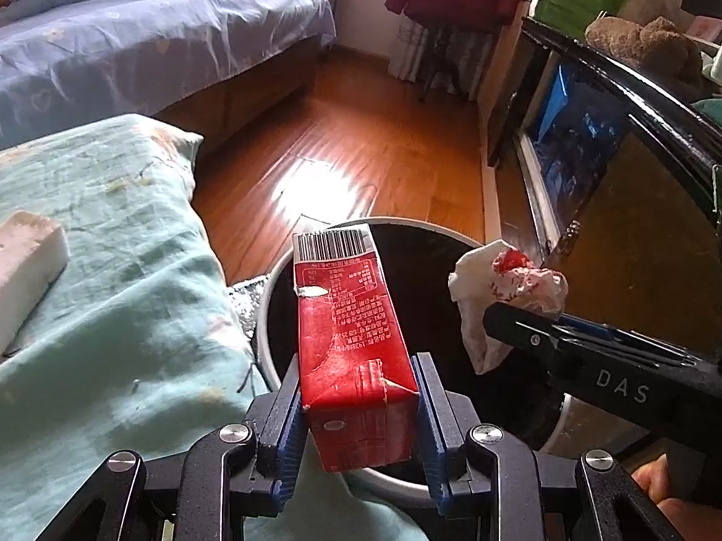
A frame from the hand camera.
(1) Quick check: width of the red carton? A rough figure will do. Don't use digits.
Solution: one inch
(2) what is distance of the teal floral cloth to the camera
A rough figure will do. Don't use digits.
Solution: six inches
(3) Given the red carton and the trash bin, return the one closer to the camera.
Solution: the red carton
